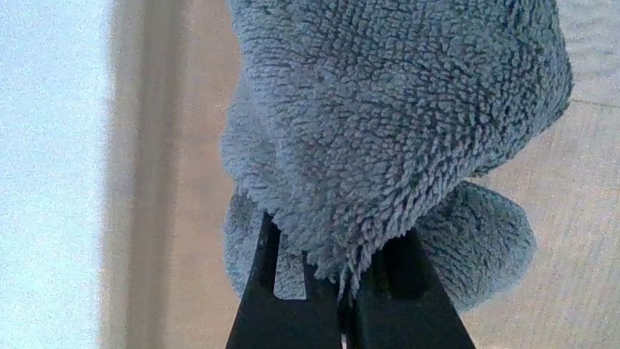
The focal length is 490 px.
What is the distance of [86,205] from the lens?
0.37 metres

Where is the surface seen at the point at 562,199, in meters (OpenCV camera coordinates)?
(0.167, 0.016, 0.330)

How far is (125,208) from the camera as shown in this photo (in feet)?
1.32

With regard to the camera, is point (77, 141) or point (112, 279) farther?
point (112, 279)

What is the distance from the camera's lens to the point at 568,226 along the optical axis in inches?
13.12

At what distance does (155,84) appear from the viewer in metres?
0.38

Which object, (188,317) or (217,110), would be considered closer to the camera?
(217,110)

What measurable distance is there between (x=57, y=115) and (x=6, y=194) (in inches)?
2.61

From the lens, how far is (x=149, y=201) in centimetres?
42.5

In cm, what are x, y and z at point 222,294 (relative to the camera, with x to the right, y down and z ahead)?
(-8.2, 11.1, 45.0)

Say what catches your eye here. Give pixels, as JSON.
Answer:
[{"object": "cloth", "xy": [390, 79]}]

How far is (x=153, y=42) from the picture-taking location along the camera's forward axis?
0.36 metres

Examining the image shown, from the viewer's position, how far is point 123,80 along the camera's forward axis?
350mm

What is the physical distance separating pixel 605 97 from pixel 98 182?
1.167 ft

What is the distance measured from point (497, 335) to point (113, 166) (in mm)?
322

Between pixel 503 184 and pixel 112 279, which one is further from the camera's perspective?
pixel 112 279

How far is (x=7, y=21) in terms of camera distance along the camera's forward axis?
30.0cm

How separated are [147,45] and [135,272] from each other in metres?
0.21
